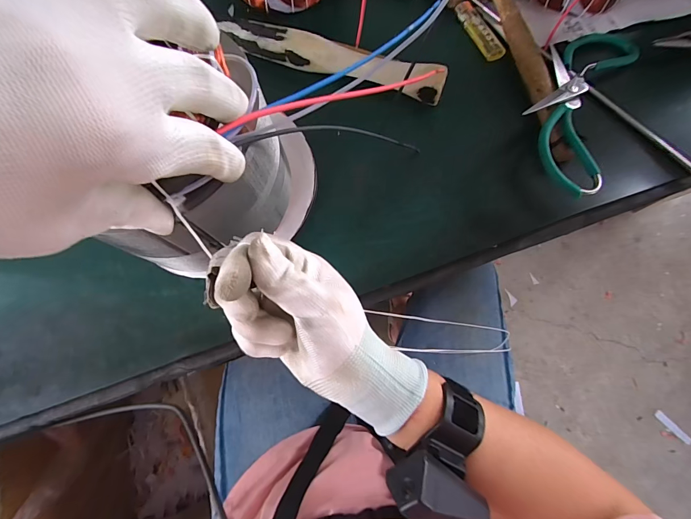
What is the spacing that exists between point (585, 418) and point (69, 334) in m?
1.260

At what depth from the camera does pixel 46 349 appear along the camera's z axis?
0.325 m

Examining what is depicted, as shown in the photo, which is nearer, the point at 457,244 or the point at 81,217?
the point at 81,217

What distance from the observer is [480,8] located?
1.332ft

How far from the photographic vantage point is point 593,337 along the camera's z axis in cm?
113.2

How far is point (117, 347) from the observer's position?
1.053 feet

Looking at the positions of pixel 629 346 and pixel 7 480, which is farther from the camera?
pixel 629 346

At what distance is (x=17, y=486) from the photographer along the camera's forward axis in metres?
0.581

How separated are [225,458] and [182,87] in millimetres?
486

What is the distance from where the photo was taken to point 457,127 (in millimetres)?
379

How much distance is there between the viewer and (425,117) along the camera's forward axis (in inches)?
15.12

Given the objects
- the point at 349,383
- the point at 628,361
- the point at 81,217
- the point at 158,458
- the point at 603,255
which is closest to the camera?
the point at 81,217

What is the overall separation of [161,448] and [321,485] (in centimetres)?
73.2

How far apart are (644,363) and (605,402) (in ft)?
0.690

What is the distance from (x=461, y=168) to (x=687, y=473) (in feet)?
4.131

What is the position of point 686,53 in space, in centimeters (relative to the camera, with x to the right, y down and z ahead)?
(39.7, -24.0, 38.9)

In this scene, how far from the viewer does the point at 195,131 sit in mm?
137

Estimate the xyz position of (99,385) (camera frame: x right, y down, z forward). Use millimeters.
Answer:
(-232, 119, 316)

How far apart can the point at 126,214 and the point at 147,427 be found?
3.201 feet

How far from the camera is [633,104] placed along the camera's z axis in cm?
43.1

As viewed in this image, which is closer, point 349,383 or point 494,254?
point 349,383

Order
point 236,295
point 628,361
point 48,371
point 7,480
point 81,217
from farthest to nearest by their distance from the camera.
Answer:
point 628,361
point 7,480
point 48,371
point 236,295
point 81,217

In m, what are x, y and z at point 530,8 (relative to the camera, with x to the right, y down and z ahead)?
(0.228, -0.309, 0.412)
